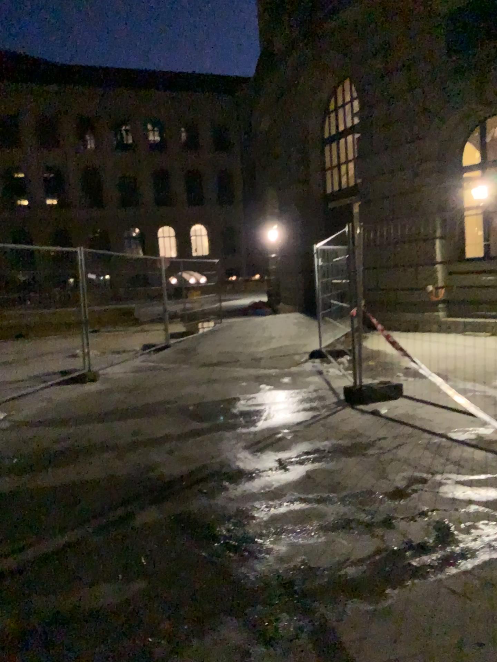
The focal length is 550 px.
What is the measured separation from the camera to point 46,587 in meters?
2.57

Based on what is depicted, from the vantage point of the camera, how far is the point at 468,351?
189 inches

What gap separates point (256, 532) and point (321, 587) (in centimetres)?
62

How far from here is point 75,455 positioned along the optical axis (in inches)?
176

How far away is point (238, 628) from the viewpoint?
7.36 feet

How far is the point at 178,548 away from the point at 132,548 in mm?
250

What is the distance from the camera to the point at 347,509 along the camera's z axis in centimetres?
329

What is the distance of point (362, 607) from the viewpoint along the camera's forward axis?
2334 mm

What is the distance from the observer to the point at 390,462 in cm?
400

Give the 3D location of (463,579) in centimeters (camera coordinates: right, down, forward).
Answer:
(98, 116, 251)

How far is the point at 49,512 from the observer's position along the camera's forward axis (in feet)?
11.2

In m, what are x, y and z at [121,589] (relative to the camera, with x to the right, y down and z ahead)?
(-0.58, 1.22, 2.53)

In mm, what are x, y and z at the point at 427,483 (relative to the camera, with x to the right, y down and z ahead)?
(1175, 1046, 3605)

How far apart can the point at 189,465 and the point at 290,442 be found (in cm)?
91

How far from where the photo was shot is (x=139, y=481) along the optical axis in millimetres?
3891
